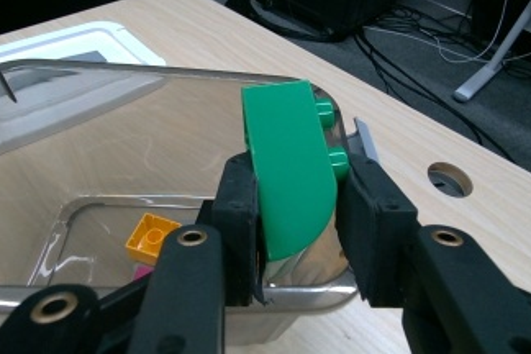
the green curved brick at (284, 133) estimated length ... 4 cm
